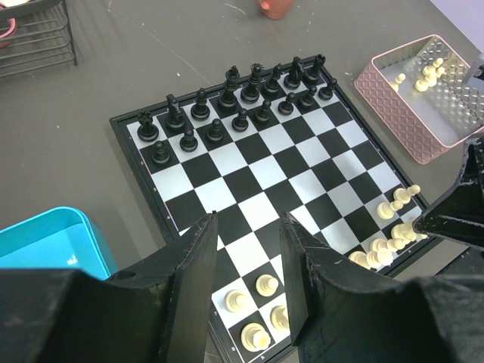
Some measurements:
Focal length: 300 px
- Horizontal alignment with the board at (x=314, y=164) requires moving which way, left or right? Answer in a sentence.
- The board lies to the gripper's right.
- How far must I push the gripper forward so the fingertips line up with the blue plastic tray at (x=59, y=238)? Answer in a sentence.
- The along-axis distance from the fingertips to the blue plastic tray works out to 6.5 cm.
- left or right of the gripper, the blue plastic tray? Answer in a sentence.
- The side of the gripper that the blue plastic tray is on is the left.
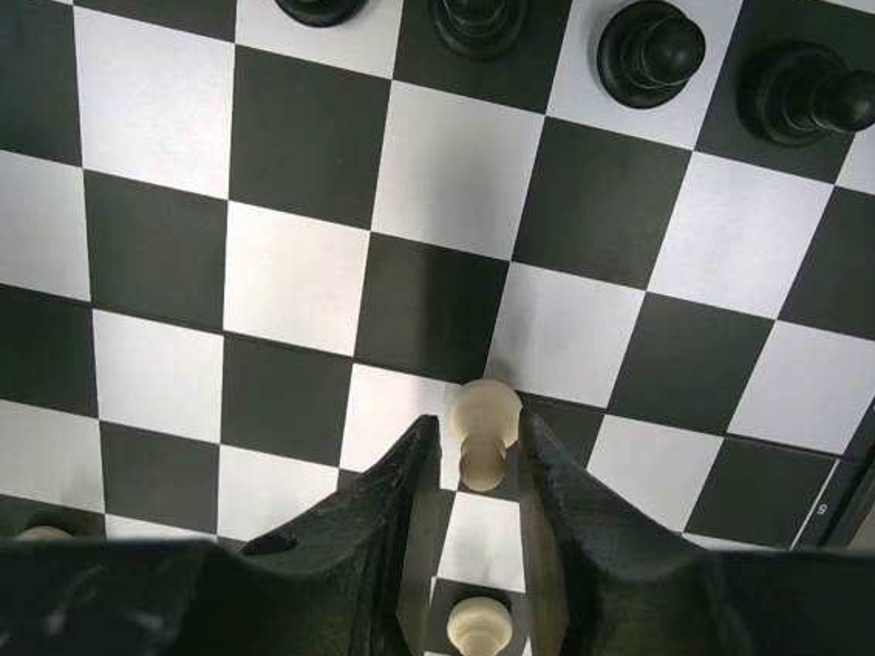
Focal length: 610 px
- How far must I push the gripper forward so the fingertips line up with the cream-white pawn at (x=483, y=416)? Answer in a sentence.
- The along-axis distance from the fingertips to the cream-white pawn at (x=483, y=416) works out to 0.6 cm.
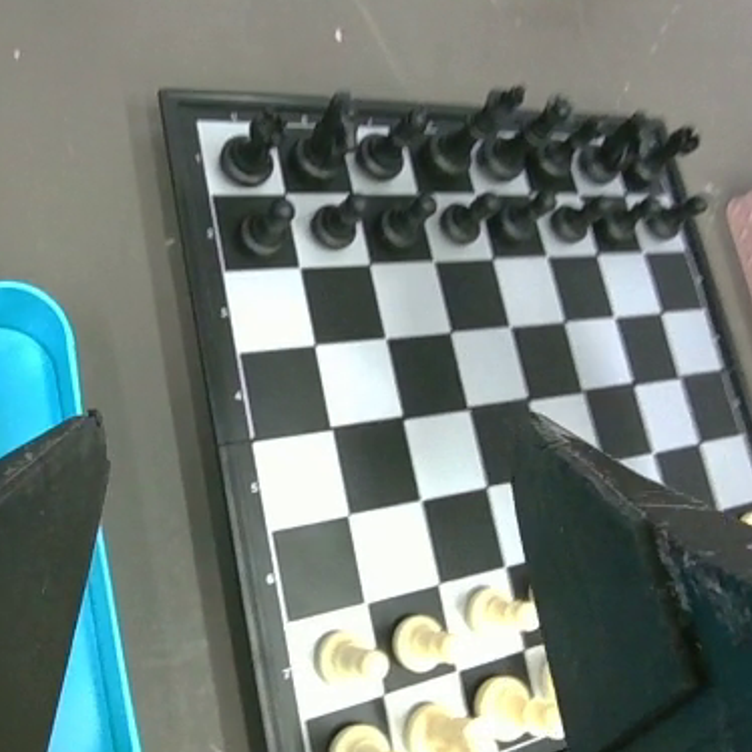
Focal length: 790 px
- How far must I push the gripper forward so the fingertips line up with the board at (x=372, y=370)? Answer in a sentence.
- The along-axis distance from the fingertips to the board works out to 12.9 cm.
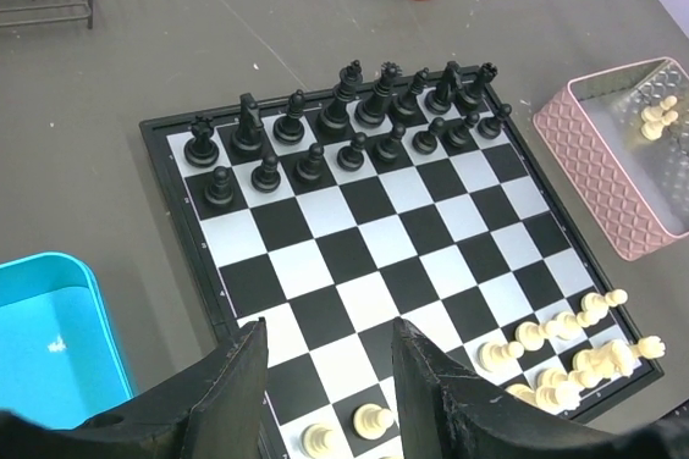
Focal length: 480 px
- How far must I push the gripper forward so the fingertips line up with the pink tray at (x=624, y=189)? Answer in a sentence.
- The along-axis distance from the fingertips to the pink tray at (x=624, y=189) works out to 24.2 cm.
